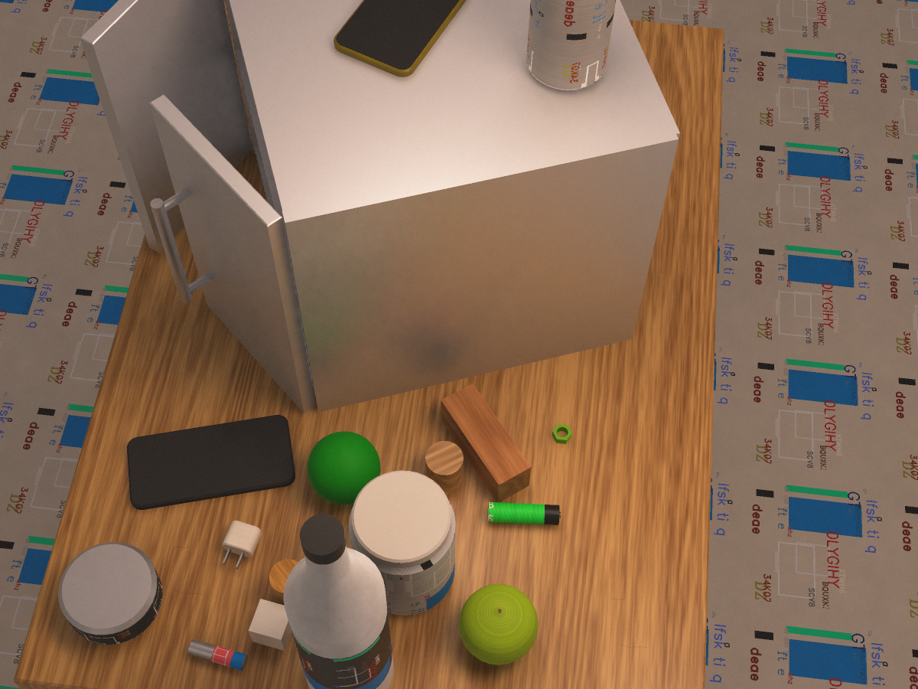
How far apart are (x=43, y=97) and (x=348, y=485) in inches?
64.56

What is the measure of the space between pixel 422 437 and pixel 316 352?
5.81 inches

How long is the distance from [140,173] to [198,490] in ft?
1.00

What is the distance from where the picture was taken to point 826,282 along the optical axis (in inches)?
92.91

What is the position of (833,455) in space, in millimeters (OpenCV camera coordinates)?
(608, 181, 2189)

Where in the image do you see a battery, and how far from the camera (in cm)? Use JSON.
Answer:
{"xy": [217, 654], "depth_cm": 115.9}

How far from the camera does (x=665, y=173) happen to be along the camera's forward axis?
110.8 cm

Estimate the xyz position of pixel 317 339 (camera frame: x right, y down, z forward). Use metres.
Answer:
(-0.124, -0.004, 1.182)

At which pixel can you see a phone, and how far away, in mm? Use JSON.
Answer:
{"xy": [209, 462], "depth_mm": 1258}

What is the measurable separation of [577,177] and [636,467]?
320 millimetres

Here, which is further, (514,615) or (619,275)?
(619,275)

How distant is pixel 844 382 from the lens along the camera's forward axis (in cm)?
225.9

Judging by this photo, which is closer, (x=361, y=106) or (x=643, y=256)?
(x=361, y=106)

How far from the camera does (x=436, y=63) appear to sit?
1.11 meters

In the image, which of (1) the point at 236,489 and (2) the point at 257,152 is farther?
(2) the point at 257,152

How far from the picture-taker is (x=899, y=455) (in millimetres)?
2190

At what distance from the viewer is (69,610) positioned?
3.792 ft

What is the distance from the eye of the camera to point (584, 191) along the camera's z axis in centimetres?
109.8

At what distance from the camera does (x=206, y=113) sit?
1.33 metres
